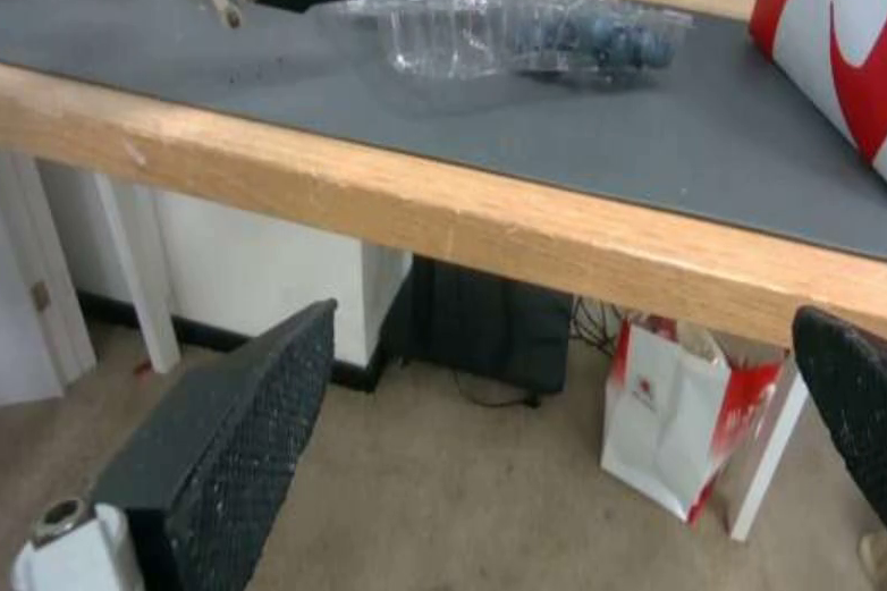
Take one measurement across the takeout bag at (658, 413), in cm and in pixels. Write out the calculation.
Physical size ≈ 27.8 cm
Edges: (606, 398), (743, 439)
Size in pixels = √((743 - 606)² + (439 - 398)²) = 143 px
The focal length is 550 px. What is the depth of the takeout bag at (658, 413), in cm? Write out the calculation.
Depth = focal length × physical size / size in pixels = 550 × 27.8 / 143 = 106.9 cm
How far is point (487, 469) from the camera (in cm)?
121.5
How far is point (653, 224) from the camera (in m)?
0.26
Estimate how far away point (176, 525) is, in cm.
6.4
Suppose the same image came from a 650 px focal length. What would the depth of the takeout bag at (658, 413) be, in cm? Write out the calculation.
Depth = focal length × physical size / size in pixels = 650 × 27.8 / 143 = 126.4 cm
